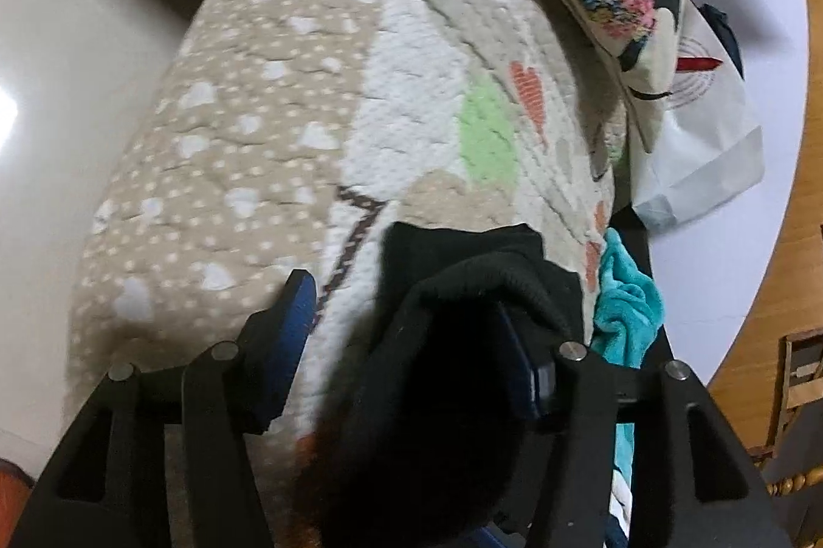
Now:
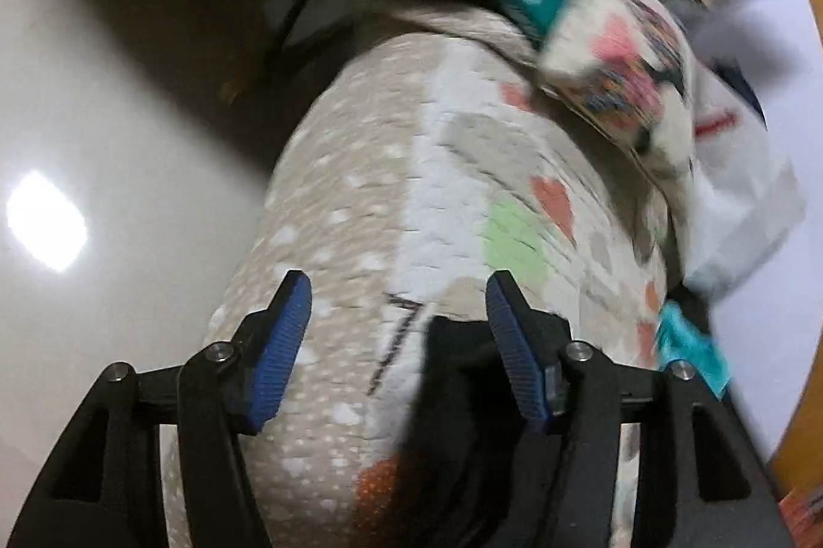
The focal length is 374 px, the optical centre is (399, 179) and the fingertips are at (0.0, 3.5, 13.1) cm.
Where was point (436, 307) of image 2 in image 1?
[398, 207]
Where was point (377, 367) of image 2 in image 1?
[319, 293]
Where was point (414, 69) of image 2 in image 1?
out of view
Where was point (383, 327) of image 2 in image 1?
[330, 234]
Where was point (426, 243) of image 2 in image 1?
[393, 118]
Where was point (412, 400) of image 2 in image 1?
[363, 340]
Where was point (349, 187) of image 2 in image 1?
[296, 32]
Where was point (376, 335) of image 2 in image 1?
[319, 246]
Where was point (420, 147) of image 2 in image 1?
out of view
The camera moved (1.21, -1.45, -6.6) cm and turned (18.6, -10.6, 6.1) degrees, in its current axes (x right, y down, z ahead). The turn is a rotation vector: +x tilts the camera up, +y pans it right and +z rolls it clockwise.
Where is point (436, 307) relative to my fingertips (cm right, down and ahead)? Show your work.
Match in image 1: (398, 207)
Lens distortion: small
With the camera's turn undone = (398, 207) rotated by (-18.6, 10.6, -6.1) degrees = (482, 335)
Parallax in x = 482 − 436 = 46 px
Pixels from centre = 482 − 399 = 83 px
Depth = (focal length × move right − pixels from centre × move ahead) / parallax = (374 × 1.21 − 83 × (-6.6)) / 46 = (452.54 − (-547.8)) / 46 = 1000.34 / 46 = 21.7 cm
Right of the camera ≈ 2.2 cm
Down from the camera ≈ 7.7 cm
Offset = (right, down, depth) − fingertips = (2.2, 7.7, 21.7) − (0.0, 3.5, 13.1) = (2.2, 4.2, 8.6) cm
Between the fingers? no
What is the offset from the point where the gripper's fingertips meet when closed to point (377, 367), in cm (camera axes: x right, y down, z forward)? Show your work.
Match in image 1: (319, 293)
Lens distortion: too large to triangulate
Estimated depth ≈ 18.5 cm
Right of the camera ≈ -1.2 cm
Down from the camera ≈ 10.2 cm
Offset = (right, down, depth) − fingertips = (-1.2, 10.2, 18.5) − (0.0, 3.5, 13.1) = (-1.2, 6.7, 5.4) cm
Between the fingers? no
